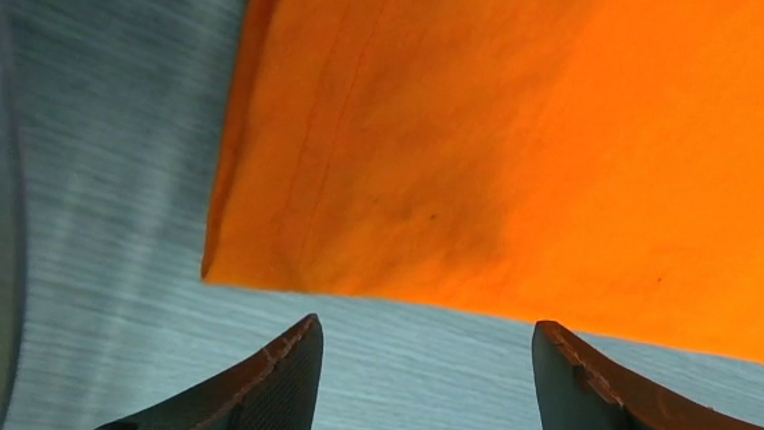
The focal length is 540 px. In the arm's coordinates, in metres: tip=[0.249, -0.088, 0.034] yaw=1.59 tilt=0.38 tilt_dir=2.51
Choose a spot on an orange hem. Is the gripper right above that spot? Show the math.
Orange hem: at (551, 163)
Spot straight below the gripper: (414, 282)
Offset right in the image ≈ 0.040 m
Offset up in the image ≈ 0.036 m
Image right, in the arm's axes = (cos(yaw), sin(yaw)) = (cos(1.59), sin(1.59)) = (-0.019, 1.000)
Image up, in the arm's axes = (-sin(yaw), cos(yaw)) = (-1.000, -0.019)
Move = offset right × image right + offset up × image up = 0.040 × (-0.019, 1.000) + 0.036 × (-1.000, -0.019) = (-0.037, 0.039) m
Target = tip + move = (0.249, -0.088) + (-0.037, 0.039) = (0.212, -0.049) m
Length of the move = √((-0.037)² + 0.039²) = 0.054 m
Lined up (within 0.02 m)? 0.054 ≥ 0.02, so no
